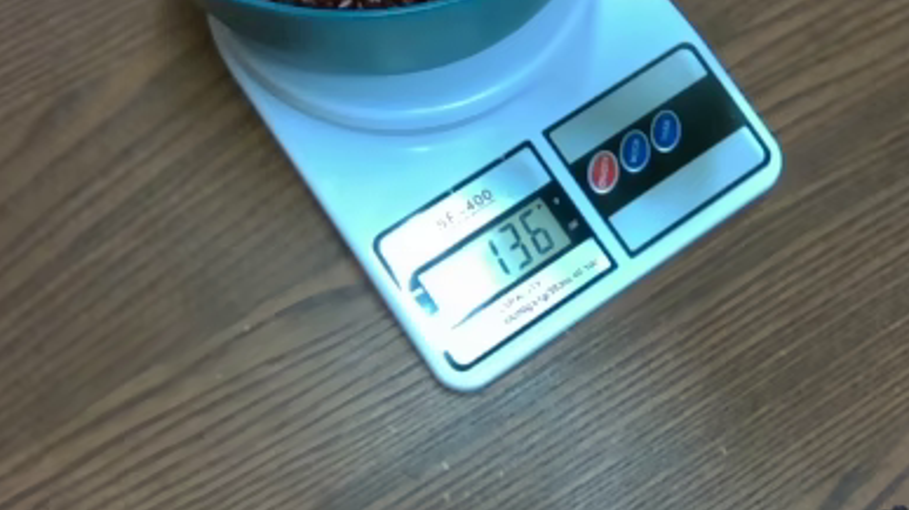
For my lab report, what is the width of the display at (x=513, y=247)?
2.0 centimeters

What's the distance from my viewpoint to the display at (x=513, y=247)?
26.7 centimeters

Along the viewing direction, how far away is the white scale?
27.1 centimeters

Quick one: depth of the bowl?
21.3 centimeters

